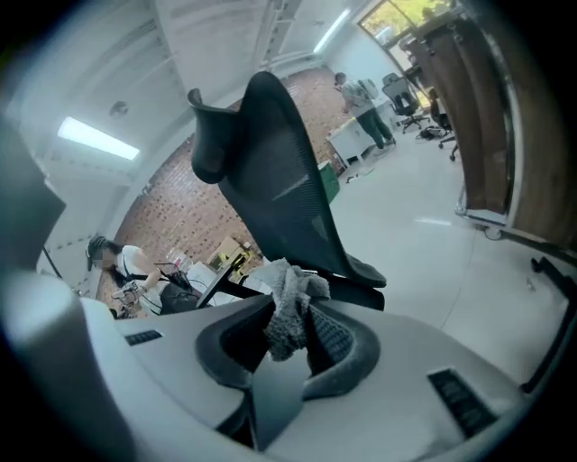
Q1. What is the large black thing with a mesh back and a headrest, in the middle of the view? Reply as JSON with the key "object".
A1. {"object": "office chair"}

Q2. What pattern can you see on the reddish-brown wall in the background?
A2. The wall has a brick pattern.

Q3. Along the viewing direction, how far away is the grey cloth at column 286, row 327, in meters? Format: JSON
A3. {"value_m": 0.09}

Q4. Let me know the depth of the spot at pixel column 357, row 162. (in meters) Format: JSON
A4. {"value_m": 2.45}

Q5. Is the spot at pixel column 411, row 197 nearer the camera than the spot at pixel column 189, row 257, or is it the reverse? Format: JSON
A5. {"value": "spot at pixel column 411, row 197"}

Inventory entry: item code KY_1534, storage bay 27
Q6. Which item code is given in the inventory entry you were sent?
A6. The item code is KY_1534.

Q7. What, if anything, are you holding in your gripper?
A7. I'm holding a crumpled grey cloth.

